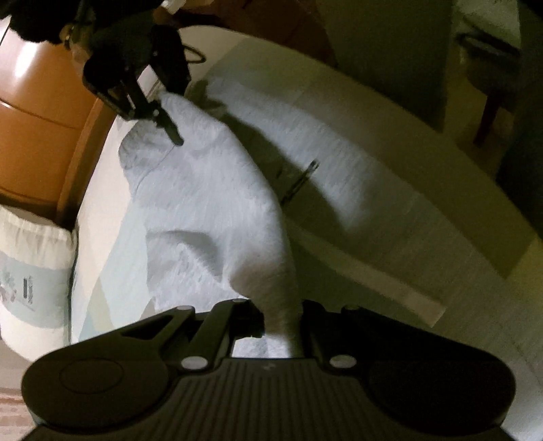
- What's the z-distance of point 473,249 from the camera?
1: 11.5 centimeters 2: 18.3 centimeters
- 1: 11.5 centimeters
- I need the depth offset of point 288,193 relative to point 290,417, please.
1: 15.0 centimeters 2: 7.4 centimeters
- 1: 15.0 centimeters
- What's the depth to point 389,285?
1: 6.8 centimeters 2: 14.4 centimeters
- 2: 14.4 centimeters
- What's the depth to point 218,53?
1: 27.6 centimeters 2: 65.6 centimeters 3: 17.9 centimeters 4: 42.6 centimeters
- 1: 27.6 centimeters
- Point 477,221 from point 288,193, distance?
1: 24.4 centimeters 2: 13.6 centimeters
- 2: 13.6 centimeters
